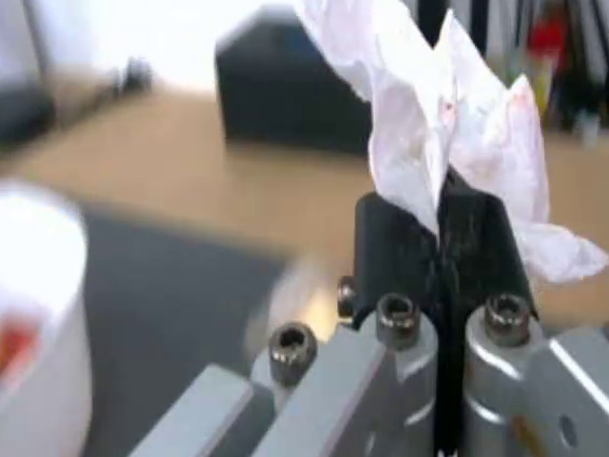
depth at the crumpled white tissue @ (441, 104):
0.127 m
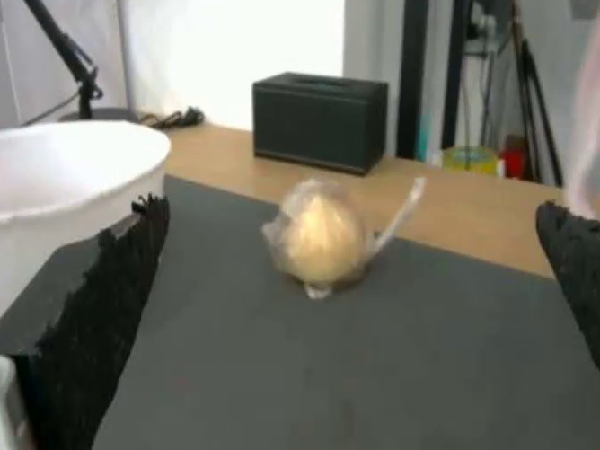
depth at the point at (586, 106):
0.245 m
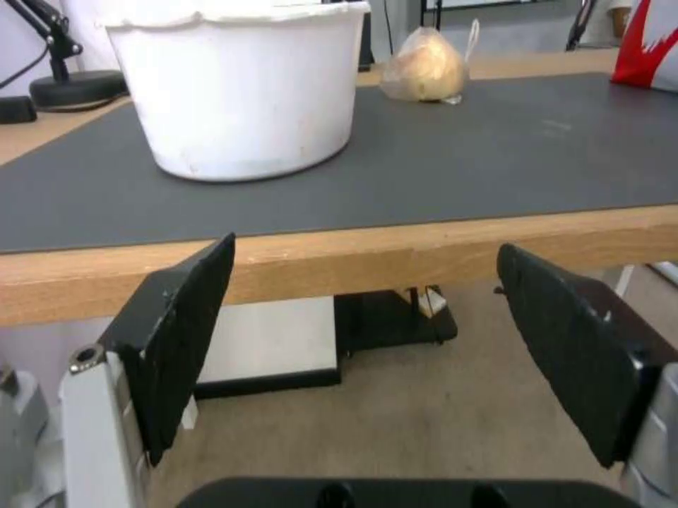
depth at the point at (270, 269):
0.211 m
